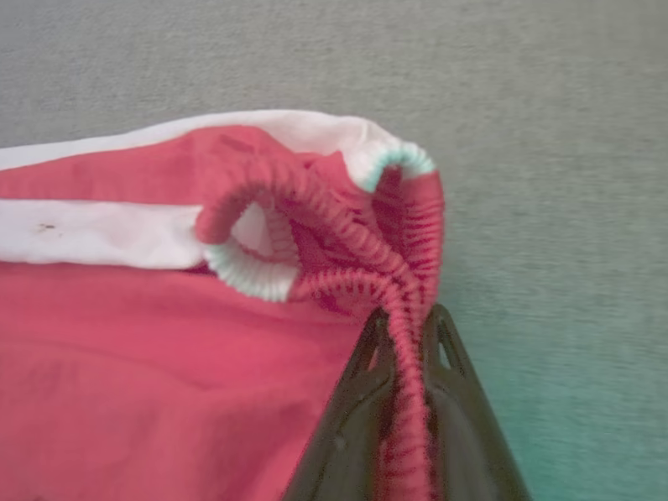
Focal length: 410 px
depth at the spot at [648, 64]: 15 centimeters
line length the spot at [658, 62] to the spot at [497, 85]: 6 centimeters
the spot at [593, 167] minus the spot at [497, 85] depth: -2 centimeters
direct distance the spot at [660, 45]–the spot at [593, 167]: 6 centimeters
